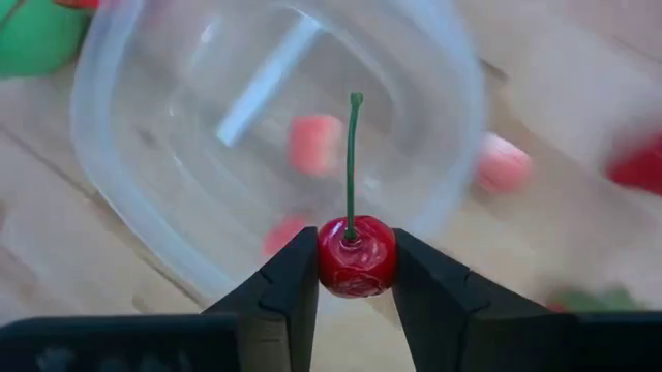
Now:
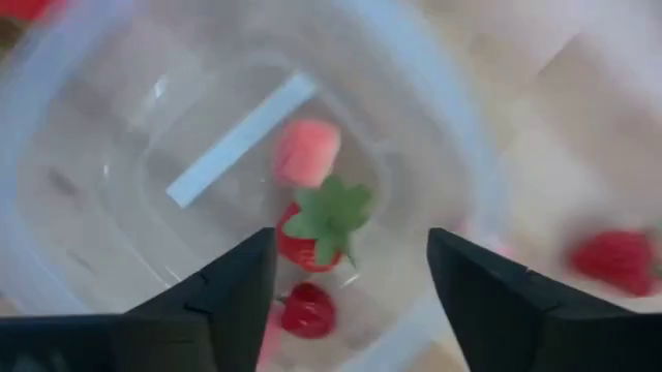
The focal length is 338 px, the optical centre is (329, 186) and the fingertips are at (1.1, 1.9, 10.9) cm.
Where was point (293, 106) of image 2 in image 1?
[306, 41]
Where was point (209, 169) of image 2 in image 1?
[245, 112]
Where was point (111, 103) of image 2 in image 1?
[166, 61]
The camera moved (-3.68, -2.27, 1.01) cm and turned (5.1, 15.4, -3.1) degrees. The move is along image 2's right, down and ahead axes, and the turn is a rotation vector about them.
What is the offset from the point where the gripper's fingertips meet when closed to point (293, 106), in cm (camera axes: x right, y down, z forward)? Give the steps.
In image 1: (306, 41)
Lens distortion: small
Corrected for the turn = (306, 41) rotated by (-5.1, -15.4, 3.1) degrees = (221, 65)
Parallax in x = 221 − 293 = -72 px
Pixels from centre = 221 − 329 = -108 px
Depth = (focal length × move right − pixels from centre × move ahead) / parallax = (338 × (-3.68) − (-108) × 1.01) / (-72) = (-1243.84 − (-109.08)) / (-72) = -1134.76 / (-72) = 15.8 cm
Right of the camera = (x − centre x) × depth / focal length = (293 − 329) × 15.8 / 338 = -1.7 cm
Down from the camera = (y − centre y) × depth / focal length = (106 − 186) × 15.8 / 338 = -3.7 cm
From the fingertips = (right, down, depth) − fingertips = (-1.7, -3.7, 15.8) − (1.1, 1.9, 10.9) = (-2.8, -5.6, 4.9) cm
Would the fingertips close on that exact spot? no
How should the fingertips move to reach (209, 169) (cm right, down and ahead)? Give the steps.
In image 1: (245, 112)
Lens distortion: small
Corrected for the turn = (245, 112) rotated by (-5.1, -15.4, 3.1) degrees = (145, 129)
Parallax in x = 145 − 209 = -64 px
Pixels from centre = 145 − 329 = -184 px
Depth = (focal length × move right − pixels from centre × move ahead) / parallax = (338 × (-3.68) − (-184) × 1.01) / (-64) = (-1243.84 − (-185.84)) / (-64) = -1058 / (-64) = 16.5 cm
Right of the camera = (x − centre x) × depth / focal length = (209 − 329) × 16.5 / 338 = -5.9 cm
Down from the camera = (y − centre y) × depth / focal length = (169 − 186) × 16.5 / 338 = -0.8 cm
From the fingertips = (right, down, depth) − fingertips = (-5.9, -0.8, 16.5) − (1.1, 1.9, 10.9) = (-7.0, -2.7, 5.6) cm
Would the fingertips close on that exact spot? no
